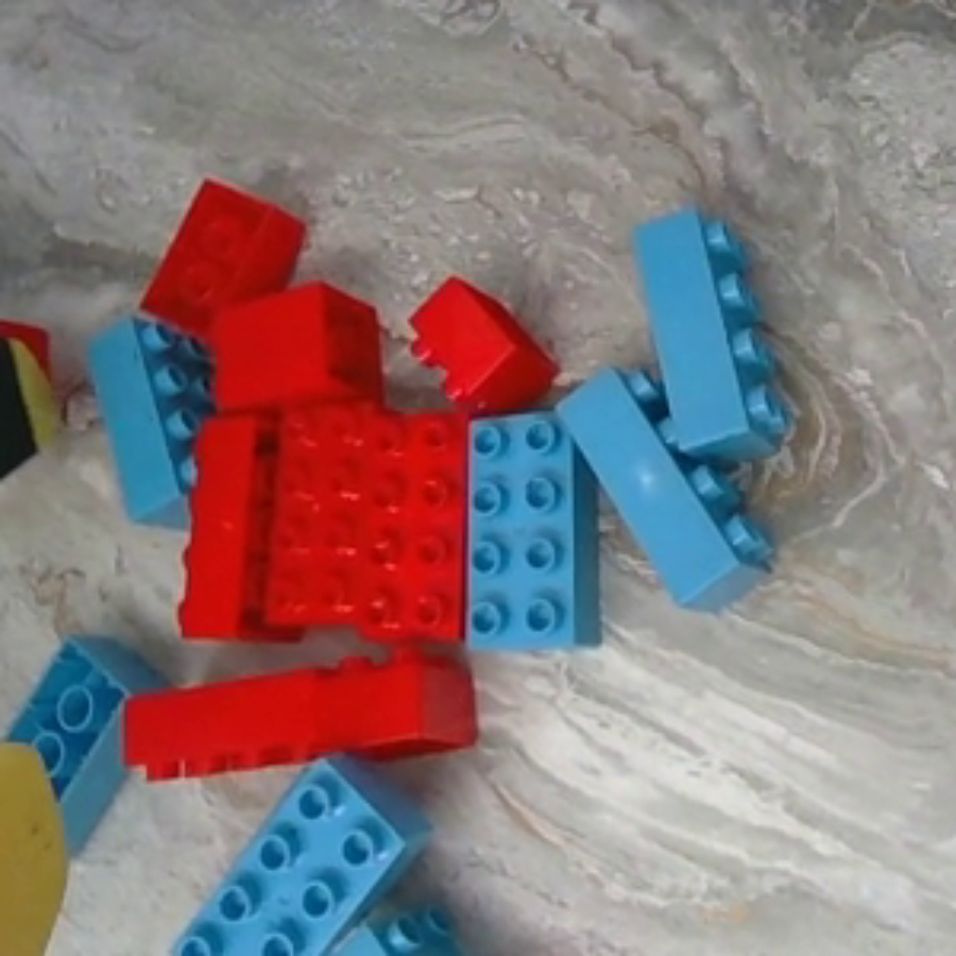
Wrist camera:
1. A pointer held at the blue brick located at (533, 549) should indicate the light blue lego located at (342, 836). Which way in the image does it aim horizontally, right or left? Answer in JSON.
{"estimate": "left"}
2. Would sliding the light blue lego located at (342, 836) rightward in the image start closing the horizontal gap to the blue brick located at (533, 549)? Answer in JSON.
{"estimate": "yes"}
